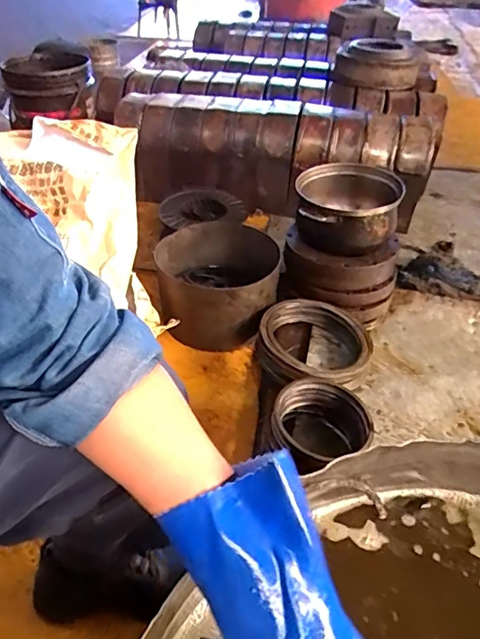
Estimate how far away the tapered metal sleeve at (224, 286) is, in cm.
110.0
